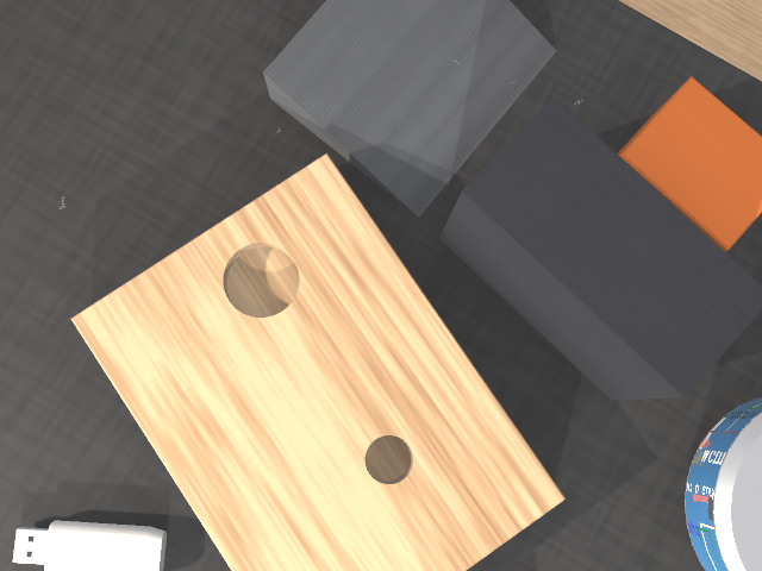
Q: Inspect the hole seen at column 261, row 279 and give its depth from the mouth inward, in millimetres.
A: 8 millimetres
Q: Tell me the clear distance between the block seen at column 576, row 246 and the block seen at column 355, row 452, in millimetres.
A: 20 millimetres
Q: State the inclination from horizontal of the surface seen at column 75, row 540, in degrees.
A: 1 deg
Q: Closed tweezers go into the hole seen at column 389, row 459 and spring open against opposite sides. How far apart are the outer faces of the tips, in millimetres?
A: 17 millimetres
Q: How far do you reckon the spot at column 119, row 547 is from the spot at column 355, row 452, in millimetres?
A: 92 millimetres
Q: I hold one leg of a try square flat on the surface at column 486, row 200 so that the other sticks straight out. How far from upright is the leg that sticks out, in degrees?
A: 0 deg
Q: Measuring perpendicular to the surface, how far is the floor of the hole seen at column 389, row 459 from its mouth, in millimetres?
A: 17 millimetres
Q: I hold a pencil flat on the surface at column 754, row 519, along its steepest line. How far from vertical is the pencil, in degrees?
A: 90 deg
